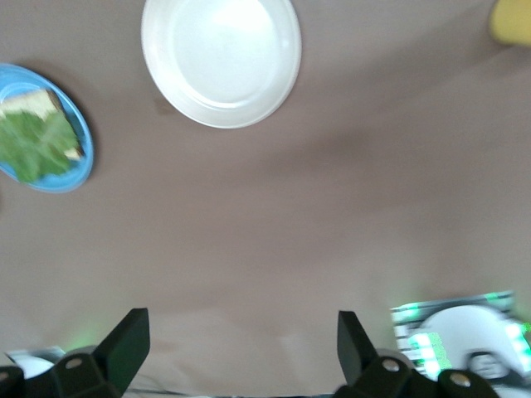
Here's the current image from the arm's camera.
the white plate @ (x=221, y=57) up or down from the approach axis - up
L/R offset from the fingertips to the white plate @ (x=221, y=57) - 0.046 m to the left
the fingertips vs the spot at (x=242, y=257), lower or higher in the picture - lower
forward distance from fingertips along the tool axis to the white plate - 0.283 m
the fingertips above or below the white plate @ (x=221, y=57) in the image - below
